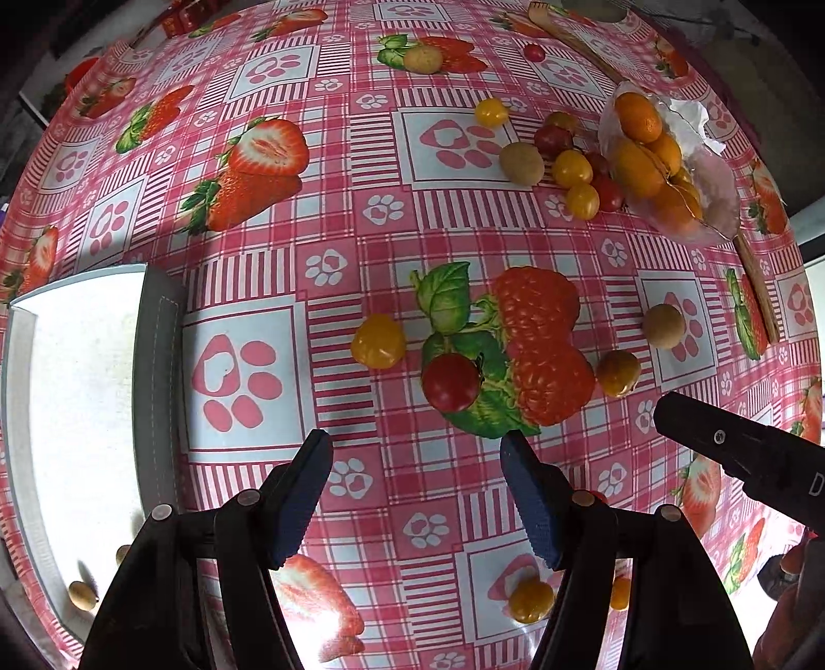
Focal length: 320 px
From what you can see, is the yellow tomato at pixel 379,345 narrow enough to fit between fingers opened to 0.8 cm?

No.

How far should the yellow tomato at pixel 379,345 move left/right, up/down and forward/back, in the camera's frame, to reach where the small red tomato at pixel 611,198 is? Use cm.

Right by 12.6 cm / up by 8.5 cm / forward by 2.4 cm.

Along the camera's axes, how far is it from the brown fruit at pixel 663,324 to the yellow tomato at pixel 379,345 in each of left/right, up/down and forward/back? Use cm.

Left by 14.1 cm / down by 1.2 cm / back by 0.9 cm.

